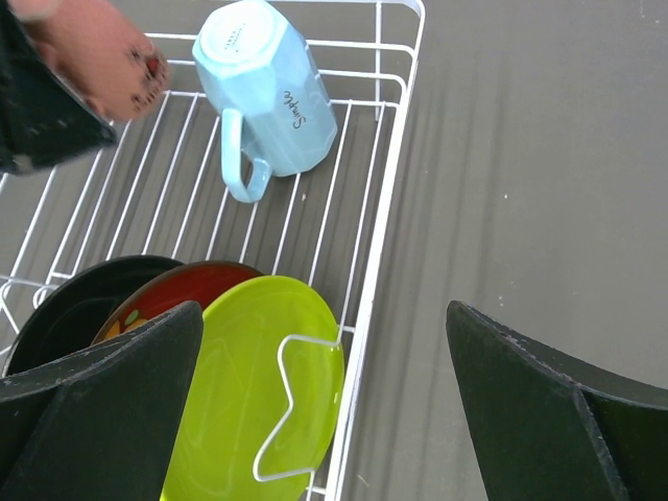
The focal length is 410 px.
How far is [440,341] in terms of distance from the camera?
309 mm

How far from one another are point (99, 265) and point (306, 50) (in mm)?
187

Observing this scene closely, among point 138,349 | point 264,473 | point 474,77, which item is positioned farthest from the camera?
point 474,77

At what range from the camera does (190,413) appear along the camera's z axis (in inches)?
7.88

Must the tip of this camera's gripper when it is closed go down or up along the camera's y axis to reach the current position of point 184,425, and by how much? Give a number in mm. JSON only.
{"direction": "down", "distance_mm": 63}

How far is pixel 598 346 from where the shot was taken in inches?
11.48

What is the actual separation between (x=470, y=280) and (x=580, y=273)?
8.2cm

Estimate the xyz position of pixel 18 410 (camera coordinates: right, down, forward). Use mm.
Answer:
(-48, 24, 62)

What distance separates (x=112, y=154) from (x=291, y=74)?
0.242 meters

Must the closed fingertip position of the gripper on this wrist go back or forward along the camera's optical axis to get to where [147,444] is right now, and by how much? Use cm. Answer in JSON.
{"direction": "back", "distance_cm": 4.4}

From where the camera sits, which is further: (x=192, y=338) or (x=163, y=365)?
(x=192, y=338)

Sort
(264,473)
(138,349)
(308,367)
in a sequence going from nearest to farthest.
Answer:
(138,349) → (264,473) → (308,367)

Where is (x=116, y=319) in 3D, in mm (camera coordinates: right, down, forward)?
(-109, 33, 204)

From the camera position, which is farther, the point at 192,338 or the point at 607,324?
the point at 607,324

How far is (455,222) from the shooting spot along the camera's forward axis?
13.06 inches

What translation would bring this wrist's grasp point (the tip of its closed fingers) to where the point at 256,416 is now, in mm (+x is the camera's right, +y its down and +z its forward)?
(-40, 72, 82)

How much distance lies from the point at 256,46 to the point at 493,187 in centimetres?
21.1

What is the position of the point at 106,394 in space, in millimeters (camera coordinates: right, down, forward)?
(-48, 29, 85)

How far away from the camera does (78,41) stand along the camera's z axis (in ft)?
0.818

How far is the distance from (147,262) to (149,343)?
17.4 cm

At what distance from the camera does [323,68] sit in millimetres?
392

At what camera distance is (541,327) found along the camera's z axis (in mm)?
301

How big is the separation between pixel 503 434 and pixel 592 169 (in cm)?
30.1

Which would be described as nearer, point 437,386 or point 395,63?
point 437,386

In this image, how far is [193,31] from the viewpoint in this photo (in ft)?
1.406

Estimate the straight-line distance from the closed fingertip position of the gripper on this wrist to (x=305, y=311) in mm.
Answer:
122

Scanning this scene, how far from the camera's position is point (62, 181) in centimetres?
40.3
